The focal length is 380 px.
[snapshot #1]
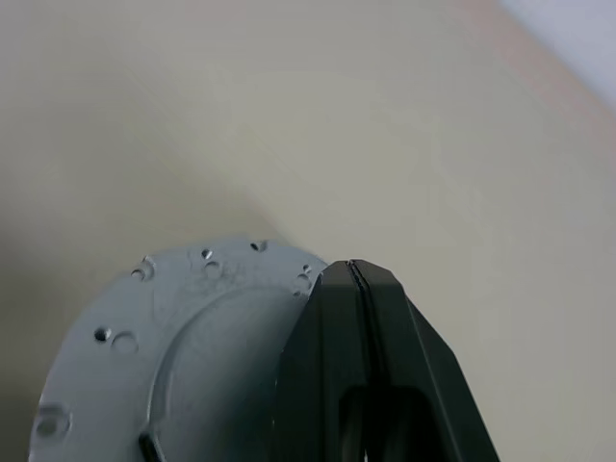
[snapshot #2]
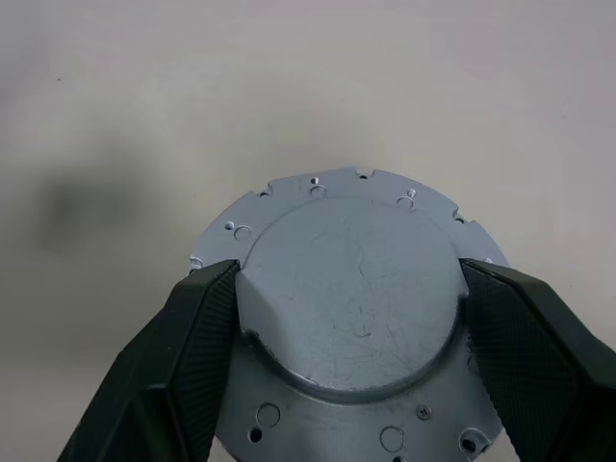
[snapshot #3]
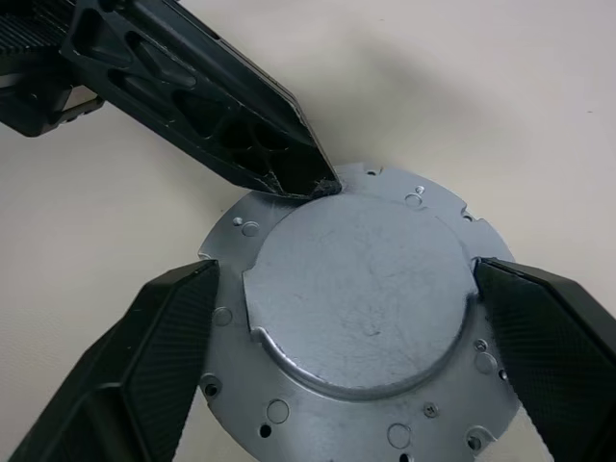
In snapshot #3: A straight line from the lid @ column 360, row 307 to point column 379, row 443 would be 28 mm long.
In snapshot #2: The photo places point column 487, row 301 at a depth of 82 mm.
